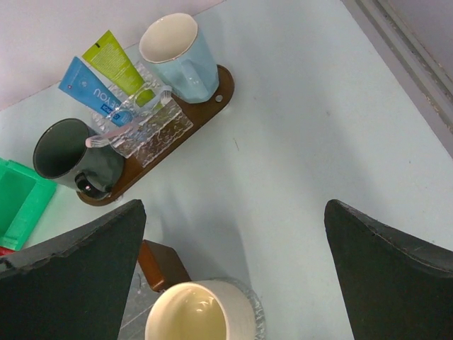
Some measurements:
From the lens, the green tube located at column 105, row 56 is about thirty-seven centimetres away.
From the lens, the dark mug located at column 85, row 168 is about thirty-nine centimetres away.
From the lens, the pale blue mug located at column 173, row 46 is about forty-one centimetres away.
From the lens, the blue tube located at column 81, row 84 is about thirty-seven centimetres away.
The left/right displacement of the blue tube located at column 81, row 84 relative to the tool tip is nineteen centimetres to the left.
